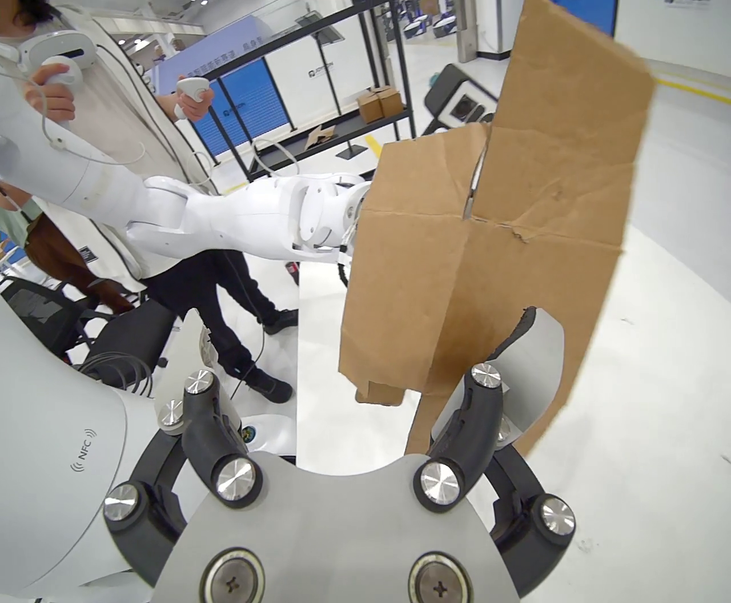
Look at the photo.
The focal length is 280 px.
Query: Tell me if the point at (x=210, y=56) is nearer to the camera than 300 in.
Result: Yes
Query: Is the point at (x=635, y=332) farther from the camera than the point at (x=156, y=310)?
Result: No
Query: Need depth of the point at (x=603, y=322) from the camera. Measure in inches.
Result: 13.1 in
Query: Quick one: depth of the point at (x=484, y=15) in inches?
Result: 113.0 in
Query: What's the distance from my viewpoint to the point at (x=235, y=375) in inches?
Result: 45.0 in
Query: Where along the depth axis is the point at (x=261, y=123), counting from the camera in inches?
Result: 154.8 in
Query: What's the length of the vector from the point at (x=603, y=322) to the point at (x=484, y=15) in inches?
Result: 173.1 in
